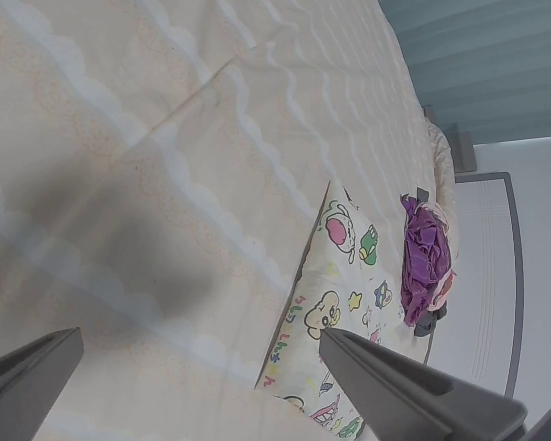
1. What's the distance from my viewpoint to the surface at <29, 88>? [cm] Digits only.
8
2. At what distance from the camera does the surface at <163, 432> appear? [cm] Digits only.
13
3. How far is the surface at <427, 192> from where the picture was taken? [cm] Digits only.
81
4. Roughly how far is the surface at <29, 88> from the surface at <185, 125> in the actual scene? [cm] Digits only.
9
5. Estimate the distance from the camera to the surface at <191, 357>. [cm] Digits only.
15
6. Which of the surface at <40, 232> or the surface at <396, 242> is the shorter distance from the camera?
surface at <40, 232>
